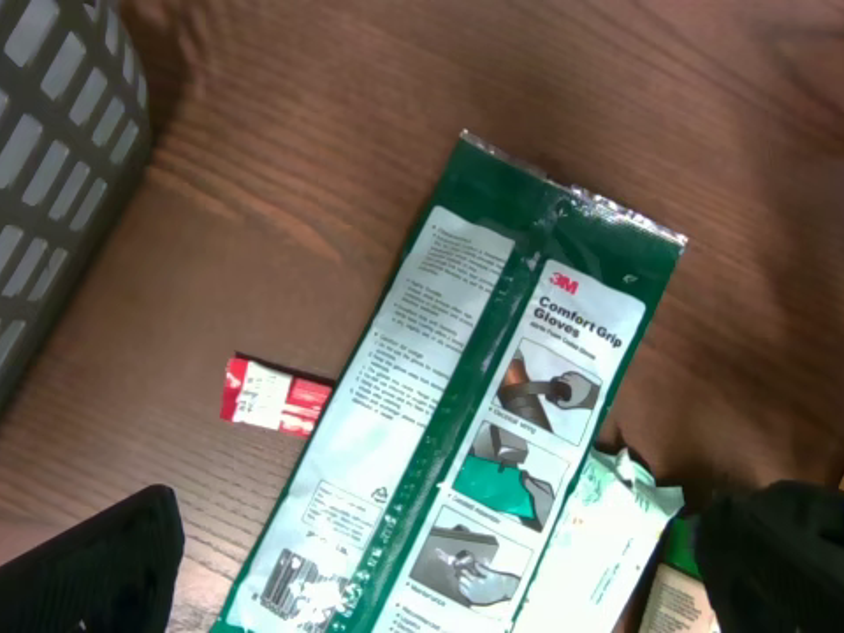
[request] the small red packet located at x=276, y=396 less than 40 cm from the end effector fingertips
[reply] yep
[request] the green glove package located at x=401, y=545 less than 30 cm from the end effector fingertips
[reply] yep
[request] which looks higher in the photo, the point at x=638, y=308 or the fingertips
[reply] the point at x=638, y=308
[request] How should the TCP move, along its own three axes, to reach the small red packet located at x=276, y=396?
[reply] 8.4 cm left, then 9.9 cm down, then 18.3 cm forward
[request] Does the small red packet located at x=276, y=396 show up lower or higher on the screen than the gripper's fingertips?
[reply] higher
